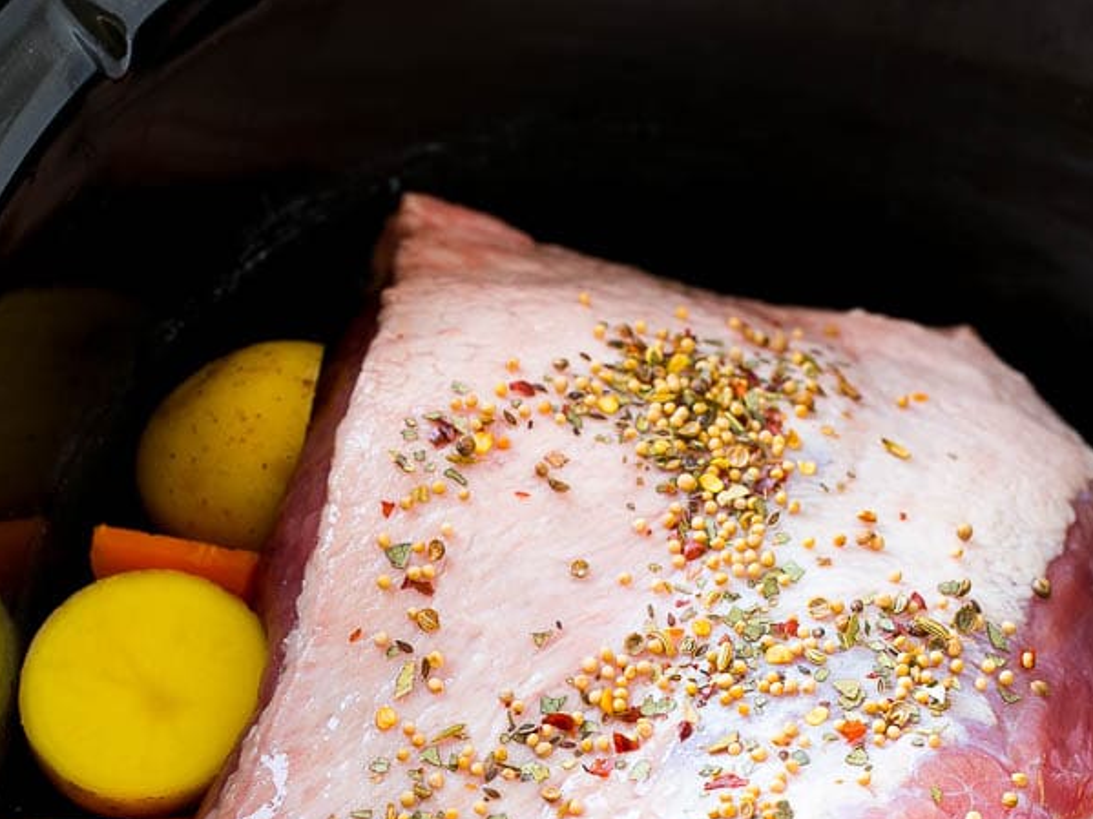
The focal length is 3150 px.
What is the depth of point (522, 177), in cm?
66.3
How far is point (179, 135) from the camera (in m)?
0.608
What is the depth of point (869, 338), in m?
0.645
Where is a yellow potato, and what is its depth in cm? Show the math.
Location: (139, 692)
Endpoints: (62, 790), (221, 591)
Span in pixels = √((221 - 62)² + (790 - 591)²) = 255 px
True span ≈ 4.9 cm
Distance = focal length × true span / span in pixels = 3150 × 4.9 / 255 = 60.5 cm
